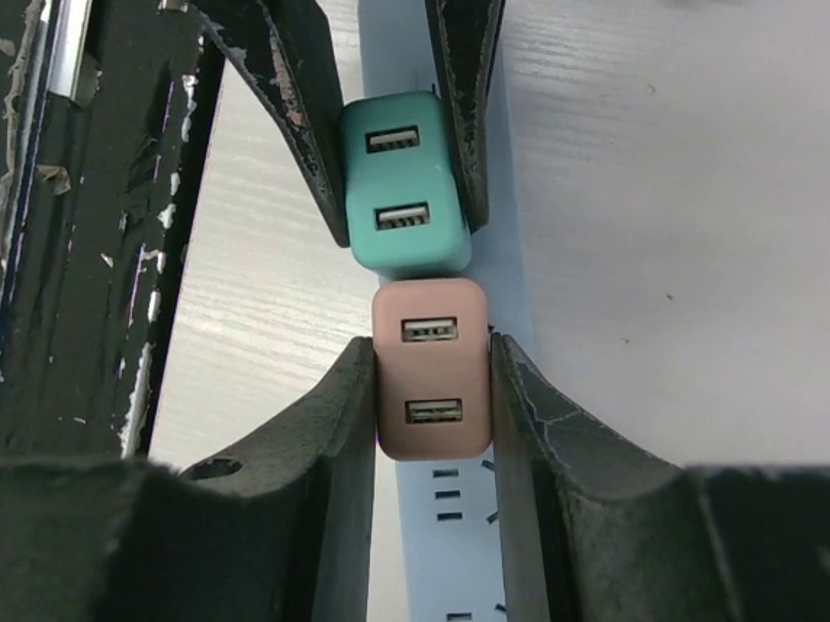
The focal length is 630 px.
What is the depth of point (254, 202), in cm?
22.8
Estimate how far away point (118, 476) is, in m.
0.035
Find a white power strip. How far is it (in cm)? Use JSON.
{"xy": [447, 490], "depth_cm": 19.1}
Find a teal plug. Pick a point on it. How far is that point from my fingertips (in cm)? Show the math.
Where the fingertips would meet: at (435, 347), depth ≈ 15.0 cm
Teal plug: at (408, 229), depth ≈ 14.1 cm
Forward = object depth - fingertip depth = 14.1 - 15.0 = -0.9 cm
Right of the fingertips ≈ -0.6 cm
Down from the fingertips ≈ -2.7 cm
Distance = √(forward² + right² + down²) = √((-0.9)² + (-0.6)² + (-2.7)²) = 2.9 cm
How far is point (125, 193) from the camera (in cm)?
23.3
